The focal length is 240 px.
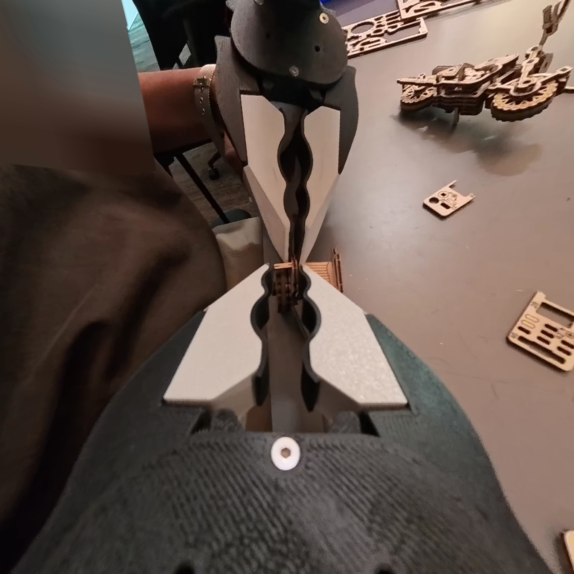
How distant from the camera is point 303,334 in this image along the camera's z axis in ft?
0.564

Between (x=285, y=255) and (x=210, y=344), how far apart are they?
87 mm

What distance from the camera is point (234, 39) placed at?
13.4 centimetres

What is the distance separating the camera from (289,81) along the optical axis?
0.478 feet

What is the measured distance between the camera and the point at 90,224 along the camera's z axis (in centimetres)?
19.1

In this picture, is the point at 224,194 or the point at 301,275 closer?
the point at 301,275

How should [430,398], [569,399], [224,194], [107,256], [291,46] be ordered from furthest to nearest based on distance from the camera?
1. [224,194]
2. [107,256]
3. [291,46]
4. [569,399]
5. [430,398]

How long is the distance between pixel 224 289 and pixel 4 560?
21.6cm

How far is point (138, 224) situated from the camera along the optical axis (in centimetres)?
21.7

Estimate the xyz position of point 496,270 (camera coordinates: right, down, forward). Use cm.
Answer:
(13.7, -1.1, 15.8)

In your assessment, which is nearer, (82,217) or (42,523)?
(42,523)

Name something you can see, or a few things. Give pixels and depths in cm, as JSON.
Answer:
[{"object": "assembled model", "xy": [497, 84], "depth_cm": 18.6}]

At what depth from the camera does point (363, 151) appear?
0.785 ft

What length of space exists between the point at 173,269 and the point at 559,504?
27.9cm

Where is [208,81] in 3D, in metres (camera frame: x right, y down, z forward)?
(-0.074, -0.195, 0.228)

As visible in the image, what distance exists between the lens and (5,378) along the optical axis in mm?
130

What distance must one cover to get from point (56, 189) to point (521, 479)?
1.092ft

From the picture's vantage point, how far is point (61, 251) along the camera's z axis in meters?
0.169
